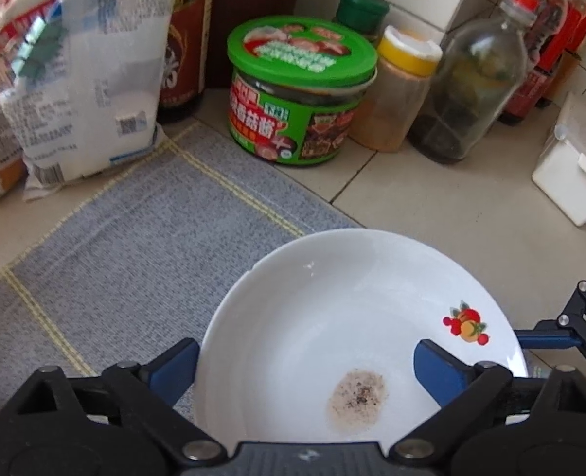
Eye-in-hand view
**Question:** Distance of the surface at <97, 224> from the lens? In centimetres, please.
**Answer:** It's 20.4cm away.

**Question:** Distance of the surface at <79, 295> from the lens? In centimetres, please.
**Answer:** It's 17.8cm away.

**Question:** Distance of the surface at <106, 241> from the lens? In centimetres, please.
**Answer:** It's 19.9cm away.

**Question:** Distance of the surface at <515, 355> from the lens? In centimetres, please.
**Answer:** It's 16.2cm away.

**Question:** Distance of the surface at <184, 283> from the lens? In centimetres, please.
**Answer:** It's 19.5cm away.

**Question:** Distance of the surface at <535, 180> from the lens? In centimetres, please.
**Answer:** It's 33.7cm away.

